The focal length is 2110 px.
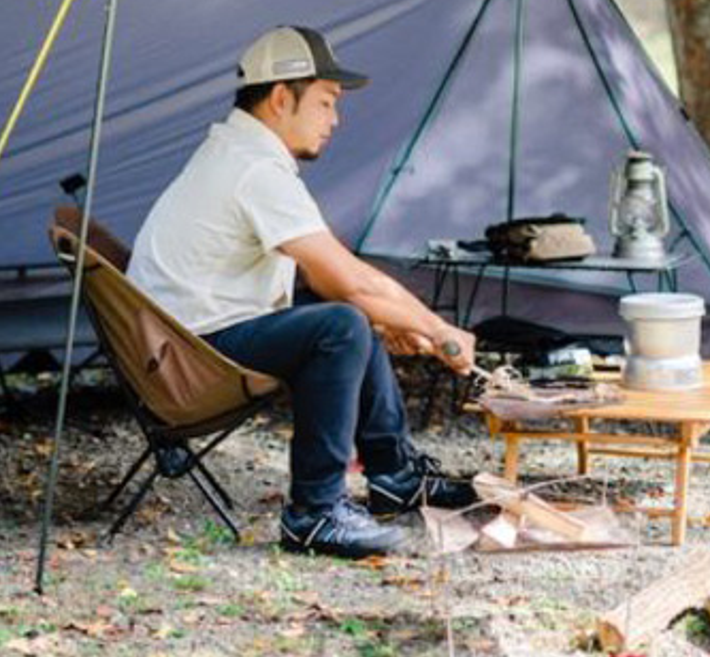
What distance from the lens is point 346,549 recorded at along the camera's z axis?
186 inches

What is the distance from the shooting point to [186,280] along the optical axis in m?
4.86

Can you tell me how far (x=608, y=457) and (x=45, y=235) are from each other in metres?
1.99

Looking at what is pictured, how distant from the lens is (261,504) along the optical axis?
526 centimetres

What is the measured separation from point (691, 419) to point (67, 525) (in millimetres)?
1498

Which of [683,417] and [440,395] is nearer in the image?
[683,417]

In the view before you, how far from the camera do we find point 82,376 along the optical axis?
674 centimetres

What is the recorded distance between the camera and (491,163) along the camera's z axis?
6.82m

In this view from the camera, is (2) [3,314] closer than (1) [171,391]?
No

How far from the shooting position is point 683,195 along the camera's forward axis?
6.17m

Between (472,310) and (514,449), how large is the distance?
1666mm

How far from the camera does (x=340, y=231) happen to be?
6.90m

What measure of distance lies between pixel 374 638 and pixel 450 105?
9.83 ft

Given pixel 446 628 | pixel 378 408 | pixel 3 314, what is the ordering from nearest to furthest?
pixel 446 628 < pixel 378 408 < pixel 3 314

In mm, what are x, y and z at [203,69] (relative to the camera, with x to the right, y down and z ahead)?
(-482, -823, 6696)

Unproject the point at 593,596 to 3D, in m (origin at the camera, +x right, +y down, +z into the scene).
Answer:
(0.50, 0.56, 4.45)

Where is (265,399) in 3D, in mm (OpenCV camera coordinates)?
(-195, 155, 4628)

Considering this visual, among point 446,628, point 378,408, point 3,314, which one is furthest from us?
point 3,314

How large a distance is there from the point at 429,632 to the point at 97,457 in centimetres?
179

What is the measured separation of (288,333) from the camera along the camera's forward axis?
471 cm

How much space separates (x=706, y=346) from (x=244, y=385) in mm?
2020

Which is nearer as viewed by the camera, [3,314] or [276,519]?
[276,519]

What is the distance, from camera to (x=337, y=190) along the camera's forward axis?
6.88m
